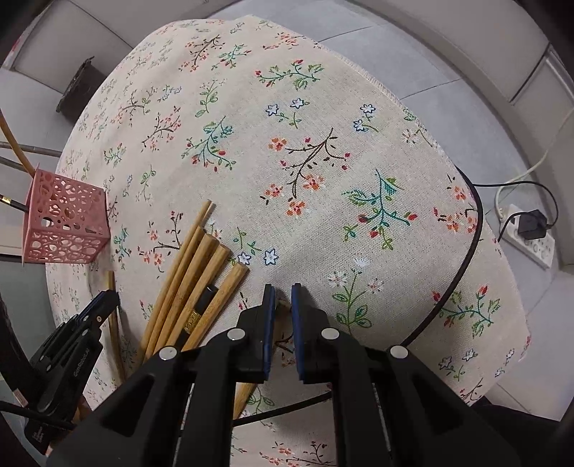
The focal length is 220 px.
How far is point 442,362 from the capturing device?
9.2 centimetres

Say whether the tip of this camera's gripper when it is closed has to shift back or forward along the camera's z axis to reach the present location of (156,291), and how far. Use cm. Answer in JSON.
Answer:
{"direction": "forward", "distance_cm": 2.4}

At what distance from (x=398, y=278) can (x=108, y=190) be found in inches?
11.39

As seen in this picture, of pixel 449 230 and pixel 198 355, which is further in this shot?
pixel 449 230

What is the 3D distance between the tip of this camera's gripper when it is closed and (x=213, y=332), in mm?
57

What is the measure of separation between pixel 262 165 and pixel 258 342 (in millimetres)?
105

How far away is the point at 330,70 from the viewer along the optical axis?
0.408ft

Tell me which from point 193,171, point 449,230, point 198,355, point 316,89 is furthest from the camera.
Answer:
point 193,171

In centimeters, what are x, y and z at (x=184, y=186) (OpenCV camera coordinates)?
(-7.5, -3.9, 15.3)

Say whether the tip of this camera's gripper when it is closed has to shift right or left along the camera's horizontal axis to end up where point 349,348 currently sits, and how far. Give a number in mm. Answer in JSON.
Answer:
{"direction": "right", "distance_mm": 22}

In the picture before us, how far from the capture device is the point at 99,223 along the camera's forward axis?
0.173 m

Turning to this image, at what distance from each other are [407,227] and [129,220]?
8.70 inches

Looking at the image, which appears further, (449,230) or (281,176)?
(281,176)

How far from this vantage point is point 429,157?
10.5 cm

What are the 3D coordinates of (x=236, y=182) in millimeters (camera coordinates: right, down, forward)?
(-31, -36, 141)

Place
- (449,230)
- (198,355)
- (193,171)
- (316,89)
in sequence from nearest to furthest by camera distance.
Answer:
(198,355) → (449,230) → (316,89) → (193,171)

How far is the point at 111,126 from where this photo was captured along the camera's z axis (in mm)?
199

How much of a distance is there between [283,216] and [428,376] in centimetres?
10.9

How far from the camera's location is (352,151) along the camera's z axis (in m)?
0.120

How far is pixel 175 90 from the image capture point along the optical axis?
17.5cm

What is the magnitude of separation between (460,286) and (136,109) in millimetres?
344

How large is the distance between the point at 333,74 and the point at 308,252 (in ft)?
0.416

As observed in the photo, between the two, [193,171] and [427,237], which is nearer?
[427,237]

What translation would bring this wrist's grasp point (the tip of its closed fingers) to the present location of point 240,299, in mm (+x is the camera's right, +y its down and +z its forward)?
(-28, 2, 4)

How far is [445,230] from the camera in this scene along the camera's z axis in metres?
0.100

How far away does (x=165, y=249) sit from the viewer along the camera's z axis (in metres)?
0.153

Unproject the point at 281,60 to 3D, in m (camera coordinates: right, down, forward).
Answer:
(-0.001, -0.145, 0.139)
